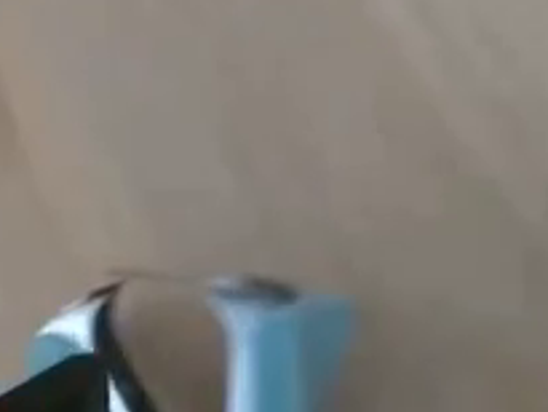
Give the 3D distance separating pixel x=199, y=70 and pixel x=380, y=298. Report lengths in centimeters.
Estimated: 5.2 centimeters.
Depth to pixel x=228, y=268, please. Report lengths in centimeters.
It's 15.3 centimeters away.
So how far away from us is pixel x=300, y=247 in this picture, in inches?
Maybe 5.9 inches.
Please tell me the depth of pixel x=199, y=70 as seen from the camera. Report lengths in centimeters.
Its depth is about 15.7 centimeters.
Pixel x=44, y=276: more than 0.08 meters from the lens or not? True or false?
true
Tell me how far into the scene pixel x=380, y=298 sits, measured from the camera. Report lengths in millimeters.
I'd say 145 millimeters.
